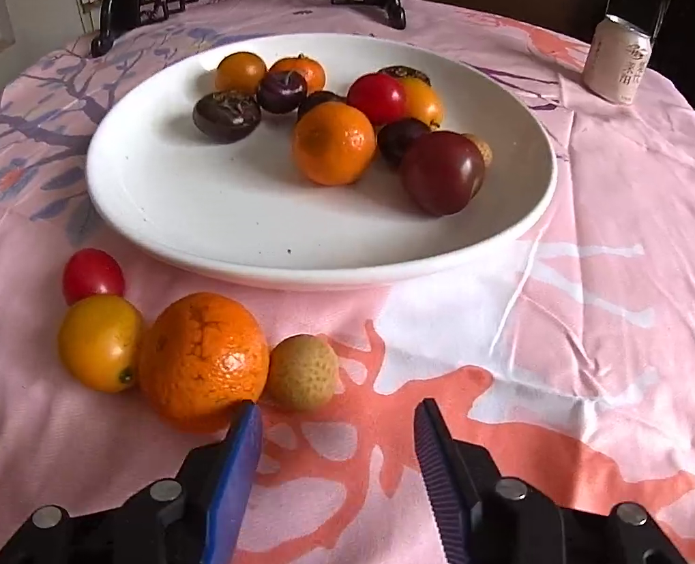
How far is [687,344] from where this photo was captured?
0.519ft

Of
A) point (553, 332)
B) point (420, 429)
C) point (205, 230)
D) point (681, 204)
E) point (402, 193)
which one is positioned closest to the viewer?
point (420, 429)

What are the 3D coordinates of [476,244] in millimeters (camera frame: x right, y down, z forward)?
(46, -14, 145)

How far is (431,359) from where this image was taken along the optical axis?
6.08 inches

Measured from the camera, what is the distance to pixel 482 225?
174mm

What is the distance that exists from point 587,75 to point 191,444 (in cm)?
47.7

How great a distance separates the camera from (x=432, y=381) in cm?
14.9

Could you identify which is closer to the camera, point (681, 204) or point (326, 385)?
point (326, 385)

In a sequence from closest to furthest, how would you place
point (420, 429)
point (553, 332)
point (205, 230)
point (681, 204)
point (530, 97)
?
point (420, 429)
point (553, 332)
point (205, 230)
point (681, 204)
point (530, 97)

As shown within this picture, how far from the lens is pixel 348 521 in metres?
0.117

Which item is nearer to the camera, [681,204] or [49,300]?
[49,300]

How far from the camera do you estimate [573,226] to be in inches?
8.15

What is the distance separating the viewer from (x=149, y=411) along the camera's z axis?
5.34 inches

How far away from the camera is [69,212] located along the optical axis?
0.204m

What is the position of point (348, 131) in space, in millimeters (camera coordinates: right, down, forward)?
(0, -69, 184)

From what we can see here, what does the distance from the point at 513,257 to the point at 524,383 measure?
0.217 feet

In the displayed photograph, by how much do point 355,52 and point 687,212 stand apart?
0.909 ft

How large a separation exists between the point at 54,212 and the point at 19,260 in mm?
39

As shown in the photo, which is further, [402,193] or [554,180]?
[402,193]

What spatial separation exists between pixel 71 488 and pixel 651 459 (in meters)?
0.218

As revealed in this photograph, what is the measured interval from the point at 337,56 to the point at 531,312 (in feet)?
0.783

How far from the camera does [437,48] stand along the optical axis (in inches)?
14.93

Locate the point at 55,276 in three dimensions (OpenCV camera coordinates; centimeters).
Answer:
(-14.6, -0.5, 17.4)
